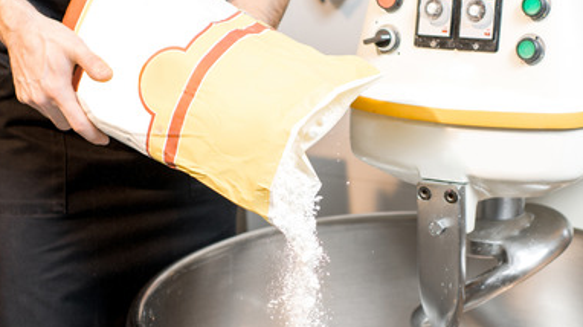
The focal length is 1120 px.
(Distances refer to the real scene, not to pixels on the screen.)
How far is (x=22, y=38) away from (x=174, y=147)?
0.74ft

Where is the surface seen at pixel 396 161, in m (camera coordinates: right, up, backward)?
(0.11, 0.00, -1.18)

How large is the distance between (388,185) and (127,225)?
660 millimetres

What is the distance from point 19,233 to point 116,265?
145mm

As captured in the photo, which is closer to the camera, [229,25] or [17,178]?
[229,25]

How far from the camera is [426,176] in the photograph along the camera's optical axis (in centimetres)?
115

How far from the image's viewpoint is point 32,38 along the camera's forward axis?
1.16m

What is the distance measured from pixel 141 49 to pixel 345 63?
20 centimetres

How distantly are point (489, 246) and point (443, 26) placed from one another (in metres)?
0.25

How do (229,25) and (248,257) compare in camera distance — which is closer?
(229,25)

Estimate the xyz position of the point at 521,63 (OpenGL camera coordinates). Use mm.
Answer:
(225, 98, -1106)

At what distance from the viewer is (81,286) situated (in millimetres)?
1485

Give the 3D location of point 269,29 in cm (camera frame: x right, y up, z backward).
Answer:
(-2, 13, -112)

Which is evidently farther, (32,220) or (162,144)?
(32,220)

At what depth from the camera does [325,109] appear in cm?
103

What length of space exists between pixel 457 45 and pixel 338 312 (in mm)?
412

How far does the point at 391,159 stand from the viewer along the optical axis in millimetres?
1183

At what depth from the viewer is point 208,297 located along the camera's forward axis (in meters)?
1.32

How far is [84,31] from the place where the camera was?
3.76 feet

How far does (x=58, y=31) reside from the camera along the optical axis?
114cm

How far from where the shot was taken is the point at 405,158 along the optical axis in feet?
3.82
